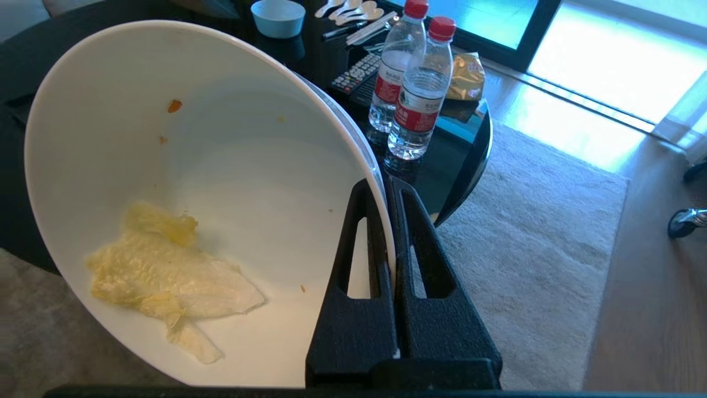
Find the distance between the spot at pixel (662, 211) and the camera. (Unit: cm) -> About 124 centimetres.
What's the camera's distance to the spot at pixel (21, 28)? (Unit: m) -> Its depth is about 0.93 metres.
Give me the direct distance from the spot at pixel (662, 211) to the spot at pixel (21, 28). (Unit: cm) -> Around 202 centimetres.
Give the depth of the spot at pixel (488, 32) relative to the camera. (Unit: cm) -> Looks like 186 centimetres.
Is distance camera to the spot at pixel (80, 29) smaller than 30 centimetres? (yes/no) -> no
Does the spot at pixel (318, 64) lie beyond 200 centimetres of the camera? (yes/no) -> no
